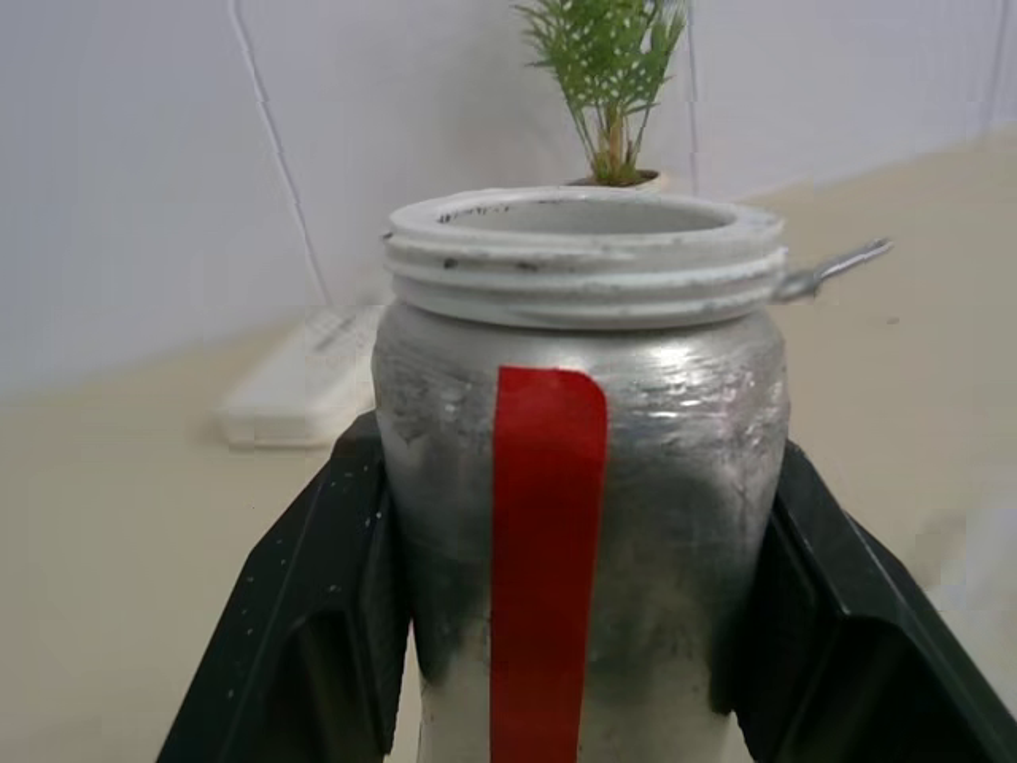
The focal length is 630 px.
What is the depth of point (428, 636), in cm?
7.3
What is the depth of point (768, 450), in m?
0.064
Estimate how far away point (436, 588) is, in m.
0.068
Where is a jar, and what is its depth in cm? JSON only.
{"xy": [583, 526], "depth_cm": 5.9}
